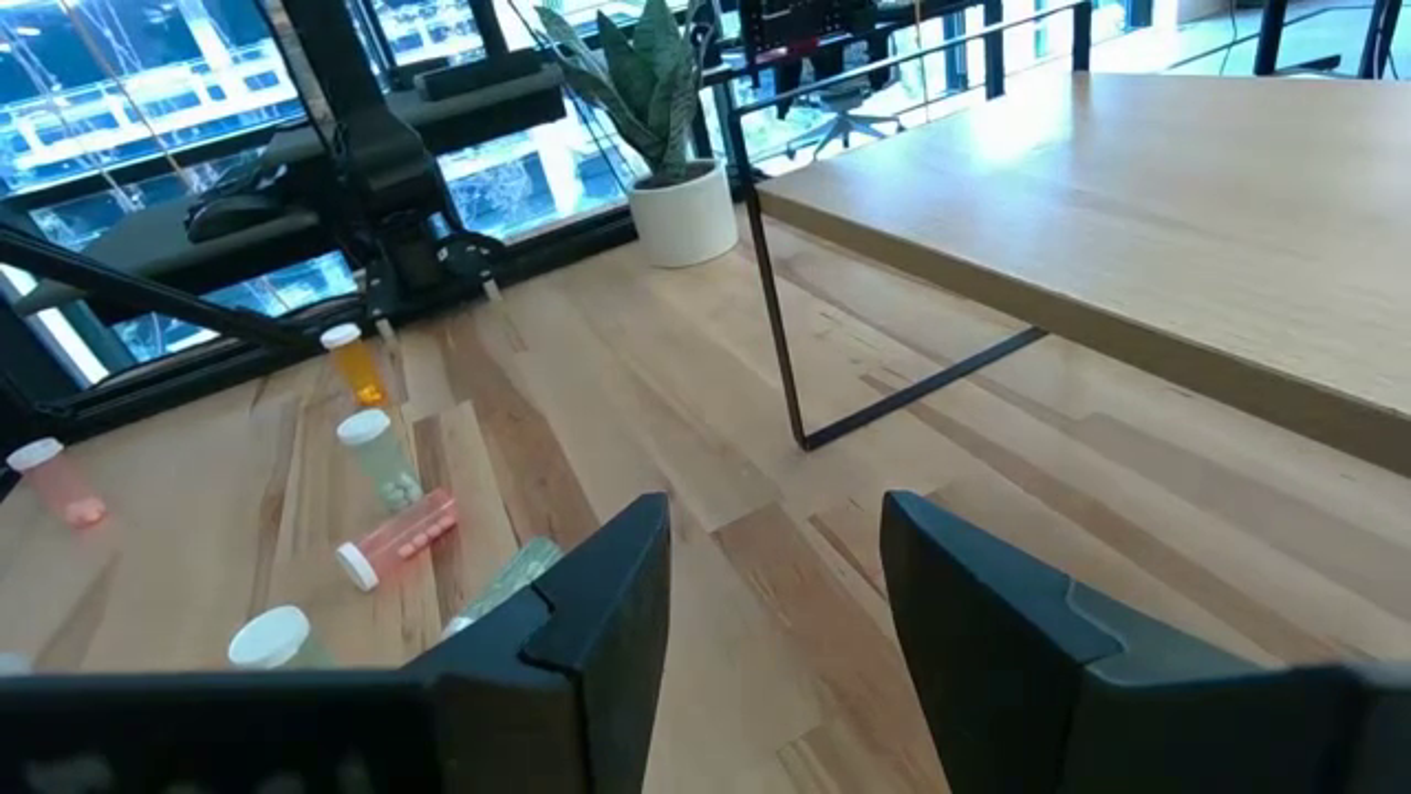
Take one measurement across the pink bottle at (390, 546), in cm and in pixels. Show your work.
True span ≈ 6.3 cm
Edges: (346, 573), (454, 509)
Span in the image = sqrt((454 - 346)^2 + (573 - 509)^2) = 126 px
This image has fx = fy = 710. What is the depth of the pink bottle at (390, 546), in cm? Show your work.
Depth = focal length * true span / span in the image = 710 * 6.3 / 126 = 35.5 cm
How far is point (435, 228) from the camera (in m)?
0.72
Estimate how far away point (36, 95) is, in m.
2.90
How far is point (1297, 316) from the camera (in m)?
0.15
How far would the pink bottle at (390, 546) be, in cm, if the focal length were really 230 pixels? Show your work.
Depth = focal length * true span / span in the image = 230 * 6.3 / 126 = 11.5 cm
